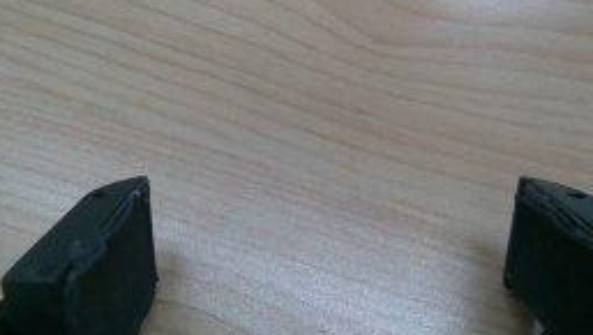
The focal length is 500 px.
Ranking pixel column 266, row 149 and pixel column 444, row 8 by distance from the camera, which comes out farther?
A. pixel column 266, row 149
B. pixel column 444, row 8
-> B.
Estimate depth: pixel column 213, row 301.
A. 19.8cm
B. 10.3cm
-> B.
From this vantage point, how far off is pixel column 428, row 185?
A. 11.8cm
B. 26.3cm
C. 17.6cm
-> A.
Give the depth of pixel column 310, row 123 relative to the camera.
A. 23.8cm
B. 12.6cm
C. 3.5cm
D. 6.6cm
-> B.
